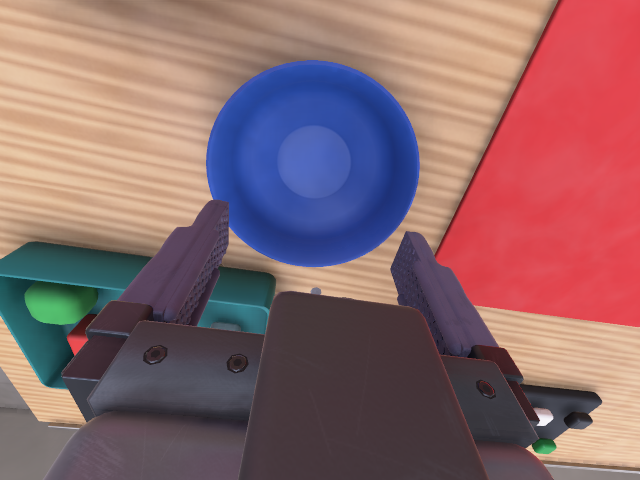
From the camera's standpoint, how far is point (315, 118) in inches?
8.07

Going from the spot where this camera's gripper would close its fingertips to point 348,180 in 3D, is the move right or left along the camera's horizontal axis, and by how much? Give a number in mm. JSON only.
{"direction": "right", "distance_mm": 26}

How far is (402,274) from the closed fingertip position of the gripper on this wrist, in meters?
0.051

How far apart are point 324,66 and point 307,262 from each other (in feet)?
0.438

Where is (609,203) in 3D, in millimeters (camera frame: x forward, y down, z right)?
(245, -32, 251)

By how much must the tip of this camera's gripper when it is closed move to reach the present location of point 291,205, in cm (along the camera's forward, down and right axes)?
(8.2, -2.8, -2.2)

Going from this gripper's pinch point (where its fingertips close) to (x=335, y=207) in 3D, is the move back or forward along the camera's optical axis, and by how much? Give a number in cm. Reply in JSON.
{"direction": "forward", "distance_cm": 8.2}

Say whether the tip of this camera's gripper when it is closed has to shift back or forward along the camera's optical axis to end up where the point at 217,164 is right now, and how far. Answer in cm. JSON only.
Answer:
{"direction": "forward", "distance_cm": 2.9}

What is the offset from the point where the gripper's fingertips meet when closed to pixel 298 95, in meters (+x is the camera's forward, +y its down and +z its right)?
(0.032, -0.096, -0.012)

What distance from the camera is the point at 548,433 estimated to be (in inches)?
17.62

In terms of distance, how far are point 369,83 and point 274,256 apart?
134mm

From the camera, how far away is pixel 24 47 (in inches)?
7.46

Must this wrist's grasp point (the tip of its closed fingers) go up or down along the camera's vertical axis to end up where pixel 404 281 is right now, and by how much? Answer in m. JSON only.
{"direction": "down", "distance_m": 0.023}

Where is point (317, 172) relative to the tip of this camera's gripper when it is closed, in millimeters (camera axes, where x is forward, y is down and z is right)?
(71, -53, 0)

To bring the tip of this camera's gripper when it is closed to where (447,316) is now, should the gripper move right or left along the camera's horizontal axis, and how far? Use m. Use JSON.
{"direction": "right", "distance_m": 0.050}

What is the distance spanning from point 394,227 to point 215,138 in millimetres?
134

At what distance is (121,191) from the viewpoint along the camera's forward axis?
245 mm

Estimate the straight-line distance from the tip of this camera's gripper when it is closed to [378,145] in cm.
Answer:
9.6

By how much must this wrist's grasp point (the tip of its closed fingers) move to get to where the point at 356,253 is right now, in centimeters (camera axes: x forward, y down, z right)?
(6.2, 1.2, 3.1)

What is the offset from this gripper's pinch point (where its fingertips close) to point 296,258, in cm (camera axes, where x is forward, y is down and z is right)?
(6.8, 1.6, -1.6)
